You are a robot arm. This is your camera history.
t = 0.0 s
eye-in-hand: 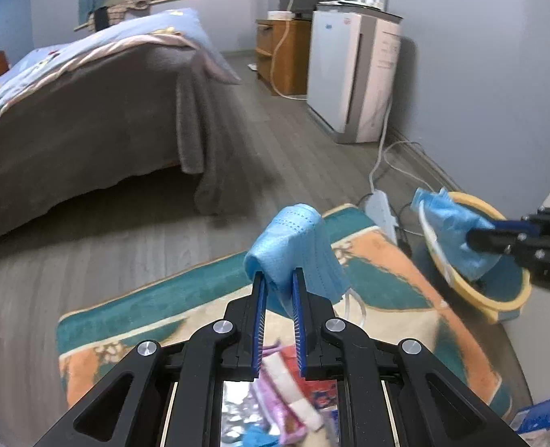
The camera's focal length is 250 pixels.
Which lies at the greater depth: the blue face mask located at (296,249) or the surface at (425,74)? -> The farther one is the surface at (425,74).
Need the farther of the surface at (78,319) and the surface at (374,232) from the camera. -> The surface at (374,232) lies farther out.
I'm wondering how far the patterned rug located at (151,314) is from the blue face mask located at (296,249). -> Roughly 239 mm in a straight line.
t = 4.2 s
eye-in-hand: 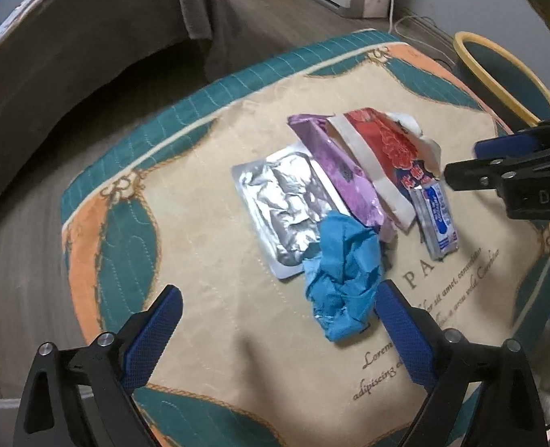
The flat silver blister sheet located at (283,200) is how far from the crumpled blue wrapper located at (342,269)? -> About 68 mm, straight-line.
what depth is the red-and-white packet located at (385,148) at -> I'd say 171 mm.
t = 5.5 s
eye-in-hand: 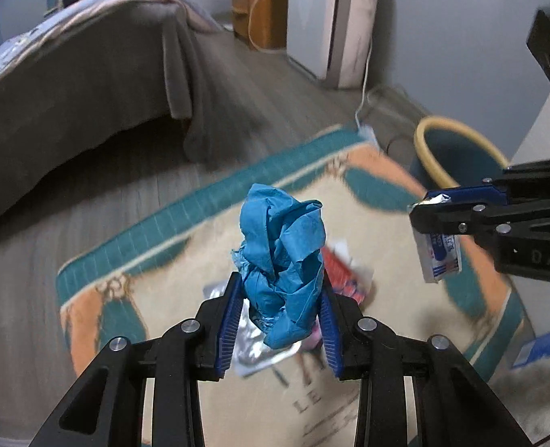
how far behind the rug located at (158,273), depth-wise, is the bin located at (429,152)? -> It's 77 mm farther away.
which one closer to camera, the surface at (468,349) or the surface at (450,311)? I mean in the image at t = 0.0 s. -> The surface at (468,349) sits closer.
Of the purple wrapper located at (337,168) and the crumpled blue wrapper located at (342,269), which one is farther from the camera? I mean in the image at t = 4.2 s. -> It's the purple wrapper.
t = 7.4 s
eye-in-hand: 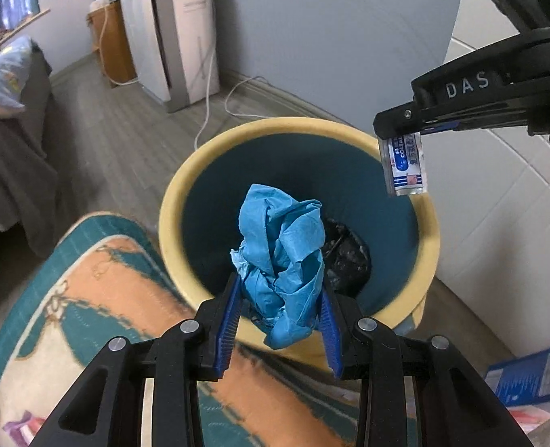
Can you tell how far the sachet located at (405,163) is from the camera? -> Its depth is about 144 mm.
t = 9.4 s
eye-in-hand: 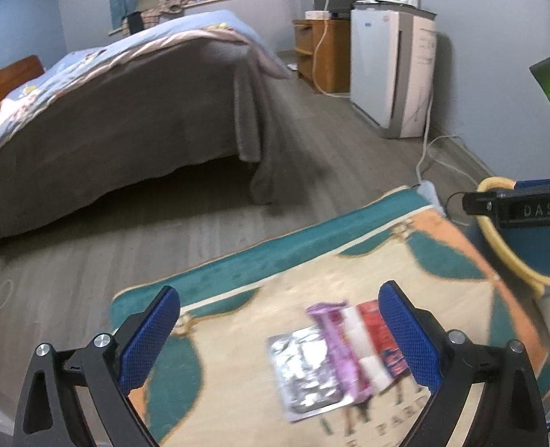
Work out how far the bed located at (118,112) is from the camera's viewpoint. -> Approximately 530 mm.
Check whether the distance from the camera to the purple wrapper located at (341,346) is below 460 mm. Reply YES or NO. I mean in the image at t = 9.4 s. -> YES.
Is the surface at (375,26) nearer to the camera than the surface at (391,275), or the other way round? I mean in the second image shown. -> The surface at (391,275) is in front.
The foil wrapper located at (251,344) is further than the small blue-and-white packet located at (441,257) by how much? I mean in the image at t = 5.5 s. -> The gap is 77 mm.
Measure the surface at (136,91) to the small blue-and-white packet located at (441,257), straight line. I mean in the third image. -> The distance is about 671 mm.
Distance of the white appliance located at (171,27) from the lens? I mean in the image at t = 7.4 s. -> 550 mm or so.
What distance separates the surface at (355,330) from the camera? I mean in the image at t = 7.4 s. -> Close to 75 mm.
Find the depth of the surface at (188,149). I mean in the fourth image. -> Roughly 664 mm.
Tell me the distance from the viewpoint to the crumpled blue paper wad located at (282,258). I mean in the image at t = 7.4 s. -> Roughly 106 mm from the viewpoint.
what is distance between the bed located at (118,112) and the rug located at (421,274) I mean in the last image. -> About 760 mm.
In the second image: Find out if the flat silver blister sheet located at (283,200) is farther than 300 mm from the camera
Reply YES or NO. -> NO.
